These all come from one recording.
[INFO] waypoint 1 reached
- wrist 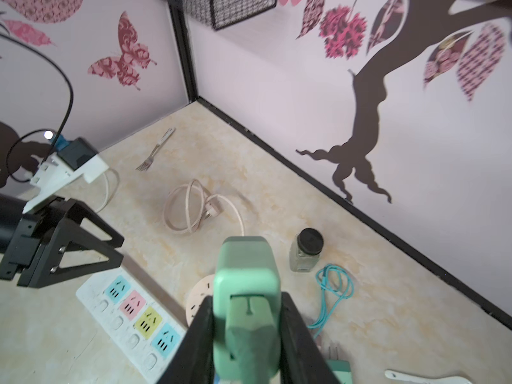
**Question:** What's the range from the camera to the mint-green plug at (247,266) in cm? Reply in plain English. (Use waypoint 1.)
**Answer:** Its depth is about 8.4 cm.

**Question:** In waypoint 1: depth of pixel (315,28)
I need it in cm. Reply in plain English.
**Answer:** Estimated at 40.1 cm.

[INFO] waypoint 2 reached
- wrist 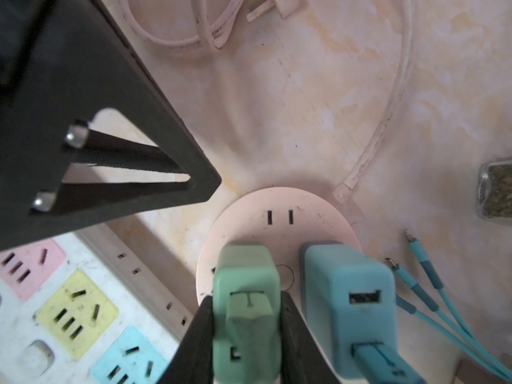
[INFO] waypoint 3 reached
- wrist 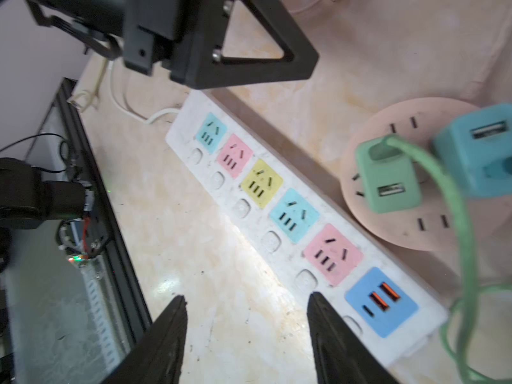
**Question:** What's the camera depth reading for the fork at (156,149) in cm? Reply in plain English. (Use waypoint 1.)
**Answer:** Roughly 61.1 cm.

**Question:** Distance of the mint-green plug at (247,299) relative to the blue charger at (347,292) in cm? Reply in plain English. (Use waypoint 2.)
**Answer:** It comes to 3.9 cm.

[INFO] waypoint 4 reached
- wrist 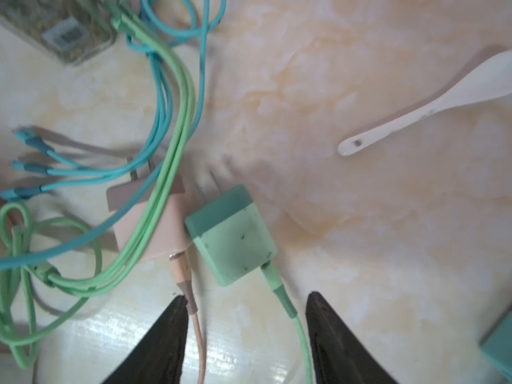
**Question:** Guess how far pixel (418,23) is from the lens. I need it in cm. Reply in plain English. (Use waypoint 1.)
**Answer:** I'd say 31.0 cm.

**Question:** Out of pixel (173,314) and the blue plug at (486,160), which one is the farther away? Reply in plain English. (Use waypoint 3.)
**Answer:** The blue plug at (486,160) is further.

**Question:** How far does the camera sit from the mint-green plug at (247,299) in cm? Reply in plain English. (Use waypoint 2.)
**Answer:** It's 7.7 cm away.

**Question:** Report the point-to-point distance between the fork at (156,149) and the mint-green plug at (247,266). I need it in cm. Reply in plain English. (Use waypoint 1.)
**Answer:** Best guess: 61.8 cm.

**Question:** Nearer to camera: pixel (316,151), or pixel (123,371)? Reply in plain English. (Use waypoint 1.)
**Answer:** I'd say pixel (123,371).

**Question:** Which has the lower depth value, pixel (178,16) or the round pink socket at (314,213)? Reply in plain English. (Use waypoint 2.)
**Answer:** That's the round pink socket at (314,213).

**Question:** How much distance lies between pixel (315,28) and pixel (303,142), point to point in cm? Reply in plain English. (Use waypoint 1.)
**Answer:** Best guess: 24.3 cm.

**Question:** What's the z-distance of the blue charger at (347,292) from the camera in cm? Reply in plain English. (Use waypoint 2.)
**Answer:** 8.6 cm from the camera.

